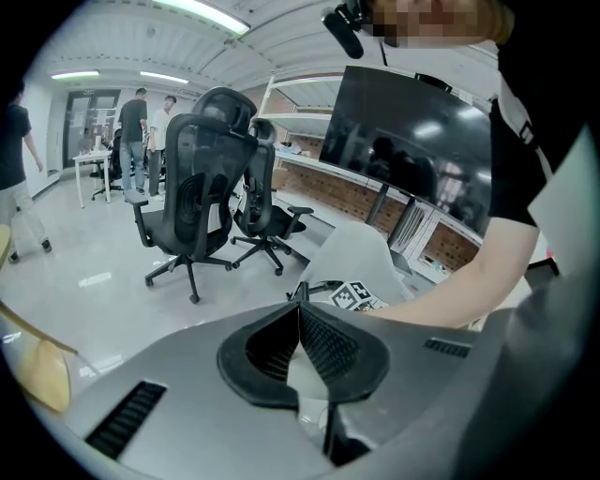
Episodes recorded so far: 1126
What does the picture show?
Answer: A fisheye view from a gripper shows an office-like room with black mesh chairs, a large dark screen and several people.
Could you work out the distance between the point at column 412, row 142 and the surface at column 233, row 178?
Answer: 1.06 m
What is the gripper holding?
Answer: The gripper doesn't appear to be holding anything.
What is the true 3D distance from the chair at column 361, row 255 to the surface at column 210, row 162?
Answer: 0.79 m
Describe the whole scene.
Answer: A bright room with a shiny pale floor and ceiling lights is seen through a wide fisheye lens. Black mesh office chairs stand in the middle, with a large dark screen and white shelving to the right. A person leans in close on the right, while others stand or walk in the background on the left.
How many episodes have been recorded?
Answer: 1126 episodes have been recorded so far.
